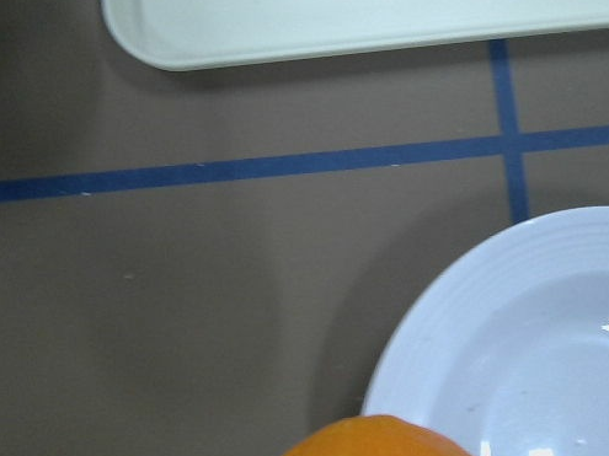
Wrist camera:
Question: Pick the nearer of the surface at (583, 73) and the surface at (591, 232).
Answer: the surface at (591, 232)

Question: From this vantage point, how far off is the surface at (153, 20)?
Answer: 285 mm

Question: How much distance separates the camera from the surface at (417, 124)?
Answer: 288 mm

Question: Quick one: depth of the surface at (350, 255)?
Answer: 281 mm

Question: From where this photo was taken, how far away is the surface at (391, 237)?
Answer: 282 mm

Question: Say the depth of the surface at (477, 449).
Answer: 263 mm

